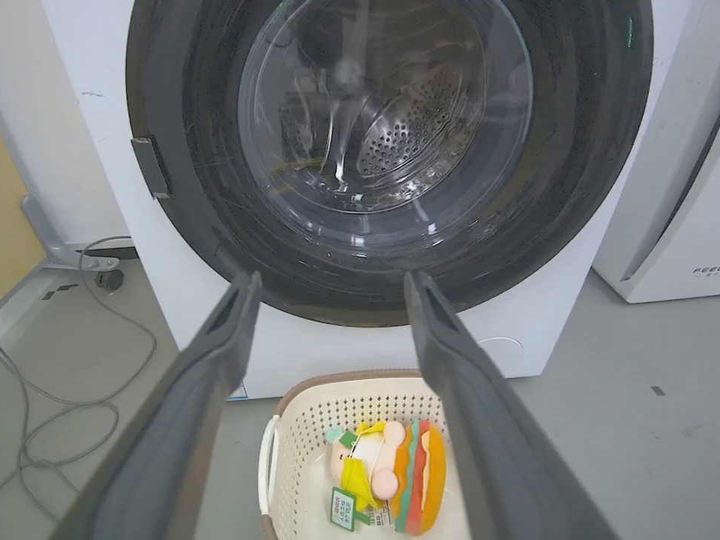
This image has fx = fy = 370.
which one closer to camera, the spot at (651, 209) or the spot at (316, 194)?
The spot at (316, 194).
I want to know how far the spot at (343, 25) is from the spot at (66, 242). I need it in centimetres. Roughly is fine.
Approximately 108 centimetres.
Is the spot at (494, 305) set back farther from the camera than the spot at (66, 242)? Write 1 for yes and 0 for no.
0
which one is more distant the spot at (343, 25) or the spot at (628, 274)
The spot at (628, 274).
Estimate the distance that separates the spot at (494, 305) and the spot at (316, 194). I need it in centimetres. Roughly is fine.
Approximately 31 centimetres.
Depth reading at the spot at (285, 325) (centimetres)? Roughly is fine.
Approximately 54 centimetres.
